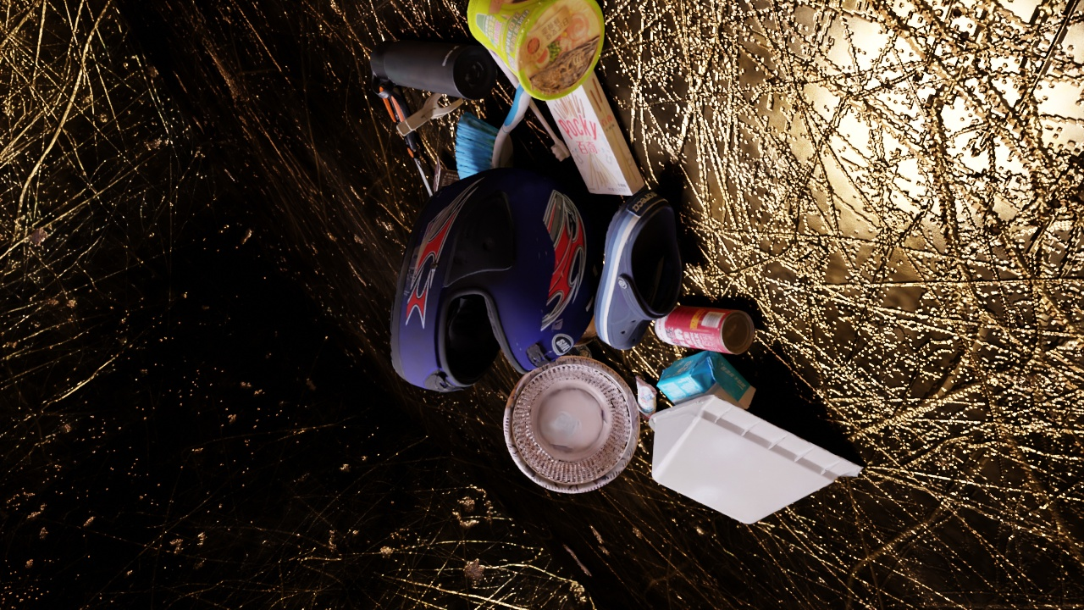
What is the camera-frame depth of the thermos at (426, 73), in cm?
107.5
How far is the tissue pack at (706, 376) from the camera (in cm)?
106.6
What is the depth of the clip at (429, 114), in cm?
111.9
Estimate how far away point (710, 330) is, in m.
0.957
